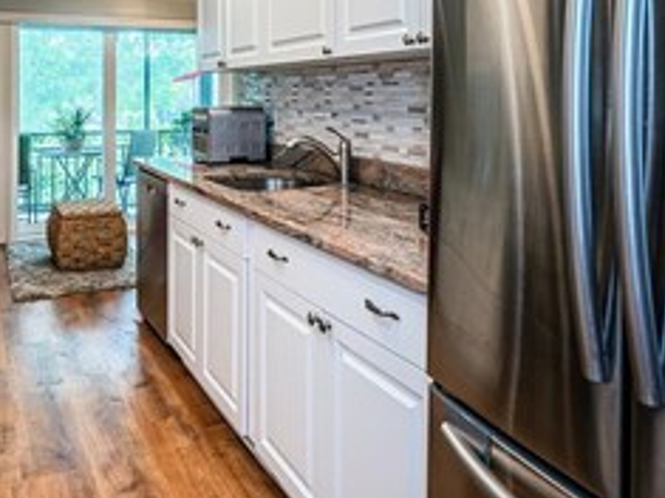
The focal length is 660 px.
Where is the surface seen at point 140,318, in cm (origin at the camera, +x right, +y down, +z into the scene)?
(-108, 34, 370)

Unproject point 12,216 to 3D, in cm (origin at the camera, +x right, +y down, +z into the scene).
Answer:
(-270, -30, 535)

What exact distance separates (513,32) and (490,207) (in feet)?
0.90

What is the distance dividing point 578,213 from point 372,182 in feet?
6.16

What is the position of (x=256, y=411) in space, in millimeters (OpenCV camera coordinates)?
(-263, 486, 2245)

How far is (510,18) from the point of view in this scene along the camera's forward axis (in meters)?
0.99

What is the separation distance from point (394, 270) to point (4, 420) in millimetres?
1883

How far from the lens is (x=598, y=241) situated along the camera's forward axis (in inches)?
35.2

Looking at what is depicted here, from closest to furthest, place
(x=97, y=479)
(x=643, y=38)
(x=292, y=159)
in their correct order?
1. (x=643, y=38)
2. (x=97, y=479)
3. (x=292, y=159)

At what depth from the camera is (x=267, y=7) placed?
272cm

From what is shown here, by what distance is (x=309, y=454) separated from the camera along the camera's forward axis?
75.7 inches

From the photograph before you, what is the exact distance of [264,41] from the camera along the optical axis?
2.78 m

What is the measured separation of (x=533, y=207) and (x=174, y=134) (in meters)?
5.32

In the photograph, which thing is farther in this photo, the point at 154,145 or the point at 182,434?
the point at 154,145

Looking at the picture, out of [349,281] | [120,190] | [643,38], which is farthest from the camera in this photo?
[120,190]

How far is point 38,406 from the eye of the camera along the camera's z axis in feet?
8.84

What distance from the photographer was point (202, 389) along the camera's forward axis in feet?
9.45

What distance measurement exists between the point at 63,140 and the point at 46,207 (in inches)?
26.8

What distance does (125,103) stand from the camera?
18.7 ft

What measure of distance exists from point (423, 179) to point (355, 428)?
105 cm

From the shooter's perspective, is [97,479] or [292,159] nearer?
[97,479]

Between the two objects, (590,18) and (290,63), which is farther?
(290,63)

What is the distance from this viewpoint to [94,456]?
2.38 m
